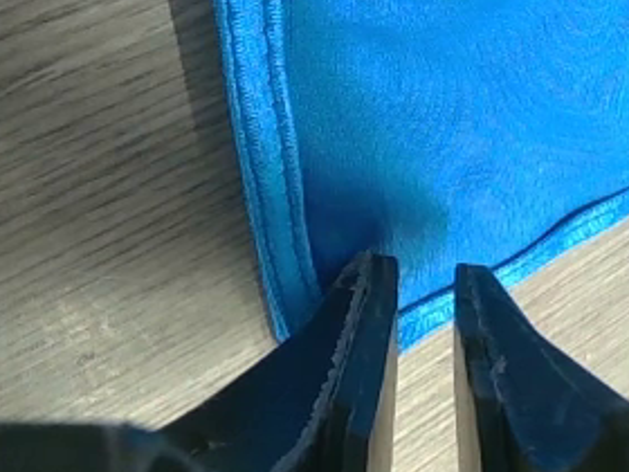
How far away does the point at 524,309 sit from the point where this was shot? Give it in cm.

Estimated at 19.8 centimeters.

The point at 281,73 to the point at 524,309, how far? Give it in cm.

My estimate is 10.7 centimeters.

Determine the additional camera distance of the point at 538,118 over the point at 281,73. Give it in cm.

My estimate is 4.3 centimeters.

